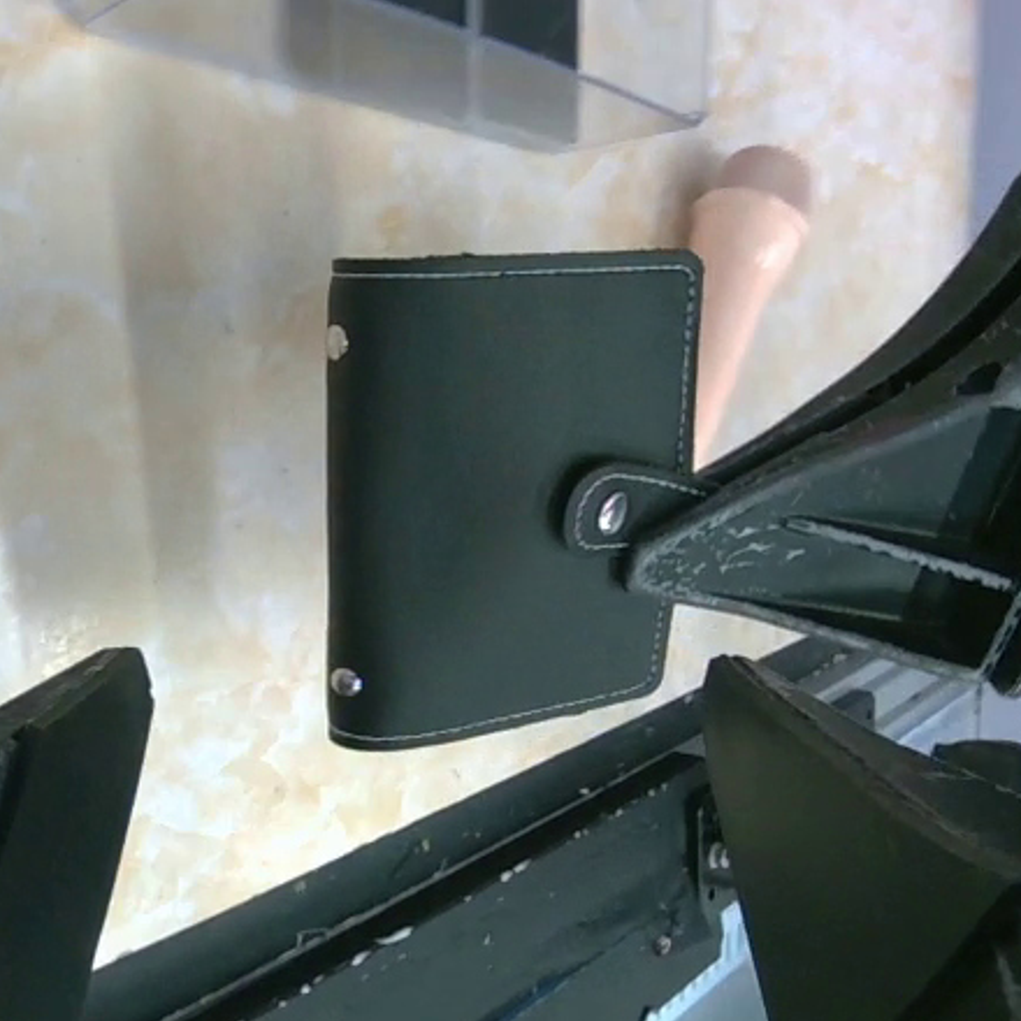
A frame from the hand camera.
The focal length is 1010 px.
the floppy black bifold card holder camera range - 8 inches
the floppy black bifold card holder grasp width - 3 inches
